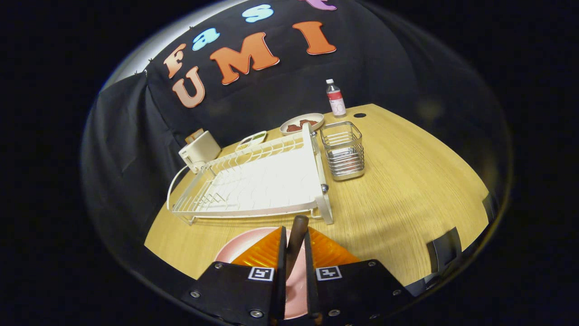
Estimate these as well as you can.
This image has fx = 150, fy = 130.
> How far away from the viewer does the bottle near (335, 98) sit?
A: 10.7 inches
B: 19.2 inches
B
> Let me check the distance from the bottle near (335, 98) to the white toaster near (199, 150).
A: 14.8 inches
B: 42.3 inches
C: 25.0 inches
C
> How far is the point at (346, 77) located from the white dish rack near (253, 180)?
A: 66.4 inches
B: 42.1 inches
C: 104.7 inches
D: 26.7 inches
D
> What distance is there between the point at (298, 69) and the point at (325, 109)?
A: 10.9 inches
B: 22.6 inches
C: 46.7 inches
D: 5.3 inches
A
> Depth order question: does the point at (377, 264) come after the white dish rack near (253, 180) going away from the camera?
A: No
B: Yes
A
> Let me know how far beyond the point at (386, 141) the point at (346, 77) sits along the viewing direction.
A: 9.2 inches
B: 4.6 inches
A
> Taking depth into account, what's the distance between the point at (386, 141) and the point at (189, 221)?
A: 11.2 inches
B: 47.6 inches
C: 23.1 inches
C
